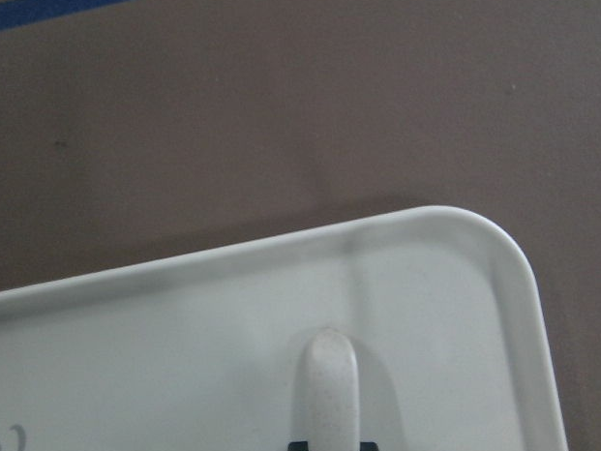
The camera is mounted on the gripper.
Operator: Does the point at column 459, row 127 sit beyond the 40 centimetres mark from the camera? Answer in JSON.
Robot: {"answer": false}
Operator: Tell me the distance from the viewpoint to the point at column 435, row 260. In centimetres, please. Answer in JSON.
Robot: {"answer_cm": 15.8}
Operator: How far away does the point at column 337, row 416 sit from the point where this was shot? In centimetres, please. Answer in JSON.
Robot: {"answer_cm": 14.6}
Operator: Distance of the point at column 15, row 316 from the lens? In centimetres, please. Answer in JSON.
Robot: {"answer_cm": 16.2}
Operator: I'd like the distance from the camera to the point at column 587, row 119. In centimetres, please. Answer in JSON.
Robot: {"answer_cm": 16.3}
Operator: From the point at column 162, row 415, how far is the point at column 459, row 127? In centimetres, please. Answer in JSON.
Robot: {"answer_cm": 14.9}
Operator: What's the z-distance of the point at column 373, row 27 from the camera? In centimetres, please. Answer in JSON.
Robot: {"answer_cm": 16.4}
